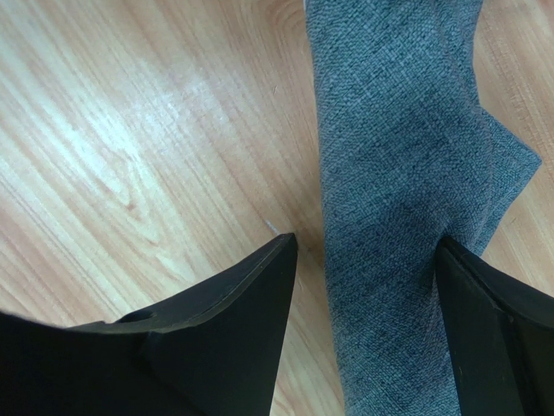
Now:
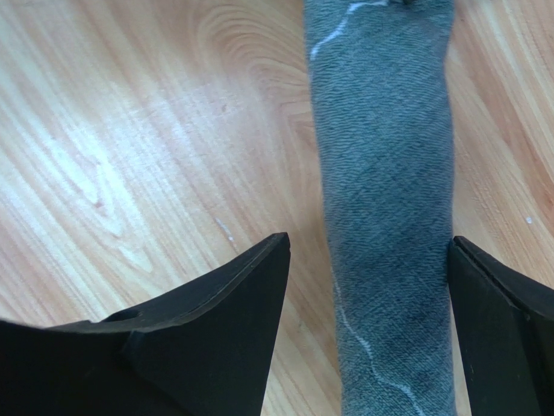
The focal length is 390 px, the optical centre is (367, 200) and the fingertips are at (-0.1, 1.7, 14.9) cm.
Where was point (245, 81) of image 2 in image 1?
[298, 55]
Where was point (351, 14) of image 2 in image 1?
out of view
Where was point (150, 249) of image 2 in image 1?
[191, 256]
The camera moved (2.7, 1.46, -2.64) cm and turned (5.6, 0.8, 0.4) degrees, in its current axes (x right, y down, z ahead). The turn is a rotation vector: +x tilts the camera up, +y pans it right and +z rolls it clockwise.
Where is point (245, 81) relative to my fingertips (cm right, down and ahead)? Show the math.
In image 1: (298, 55)
Lens distortion: small
Corrected for the turn = (298, 55) rotated by (-5.6, -0.8, -0.4) degrees = (294, 97)
Disparity in x = 294 - 245 = 49 px
Pixels from centre = 294 - 367 = -73 px
Depth = (focal length × move right - pixels from centre × move ahead) / disparity = (390 × 2.7 - (-73) × (-2.64)) / 49 = (1053 - 192.72) / 49 = 860.28 / 49 = 17.6 cm
Right of the camera = (x - centre x) × depth / focal length = (245 - 367) × 17.6 / 390 = -5.5 cm
Down from the camera = (y - centre y) × depth / focal length = (81 - 200) × 17.6 / 390 = -5.4 cm
From the fingertips = (right, down, depth) - fingertips = (-5.5, -5.4, 17.6) - (-0.1, 1.7, 14.9) = (-5.4, -7.1, 2.7) cm
Between the fingers? no
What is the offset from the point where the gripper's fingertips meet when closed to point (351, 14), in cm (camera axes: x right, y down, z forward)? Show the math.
In image 1: out of view, so can't triangulate
Estimated depth ≈ 14.1 cm
Right of the camera = (x - centre x) × depth / focal length = (351 - 367) × 14.1 / 390 = -0.6 cm
Down from the camera = (y - centre y) × depth / focal length = (14 - 200) × 14.1 / 390 = -6.7 cm
From the fingertips = (right, down, depth) - fingertips = (-0.6, -6.7, 14.1) - (-0.1, 1.7, 14.9) = (-0.5, -8.4, -0.8) cm
Between the fingers? no
